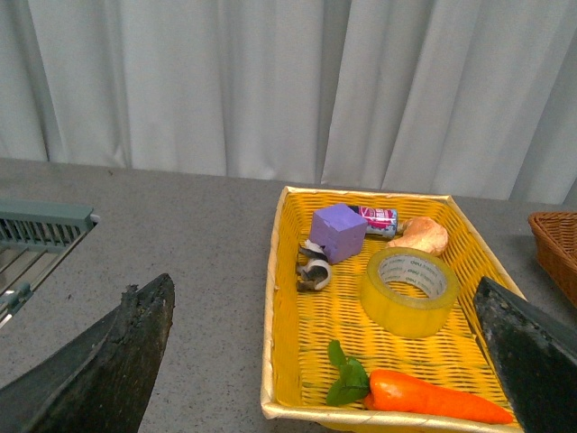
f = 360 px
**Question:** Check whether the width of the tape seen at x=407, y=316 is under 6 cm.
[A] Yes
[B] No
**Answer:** B

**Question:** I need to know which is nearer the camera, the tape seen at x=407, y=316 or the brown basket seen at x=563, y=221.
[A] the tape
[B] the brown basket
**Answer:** A

